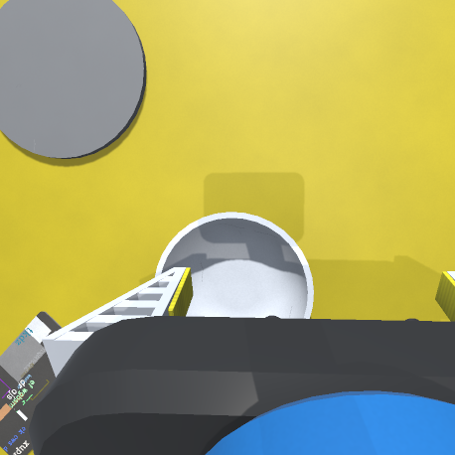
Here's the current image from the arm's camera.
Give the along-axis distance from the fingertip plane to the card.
Around 0.027m forward.
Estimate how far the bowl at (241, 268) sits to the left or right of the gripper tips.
0.034m to the left, approximately.
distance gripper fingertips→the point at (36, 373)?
The fingertips are 0.189m from the point at (36, 373).
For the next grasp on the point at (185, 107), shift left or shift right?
left
